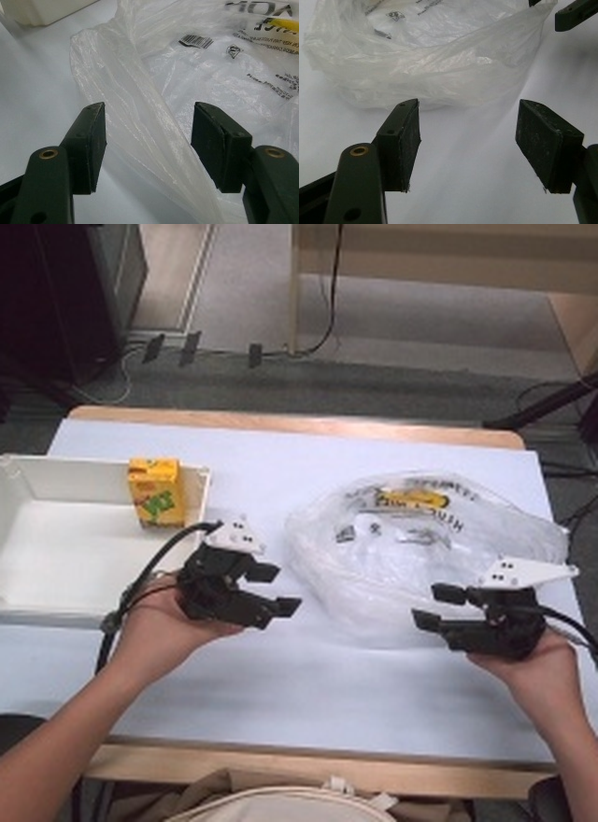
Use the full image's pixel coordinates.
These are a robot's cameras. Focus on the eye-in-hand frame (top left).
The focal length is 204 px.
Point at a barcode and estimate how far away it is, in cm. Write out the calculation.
Location: (196, 42)
Opposite edges: (181, 39), (211, 43)
Size in the image = √((211 - 181)² + (43 - 39)²) = 30 px
Physical size ≈ 3.7 cm
Depth = focal length · physical size / size in the image = 204 · 3.7 / 30 = 25.2 cm
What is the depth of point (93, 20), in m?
0.32
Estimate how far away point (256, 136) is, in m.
0.17
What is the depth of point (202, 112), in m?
0.09
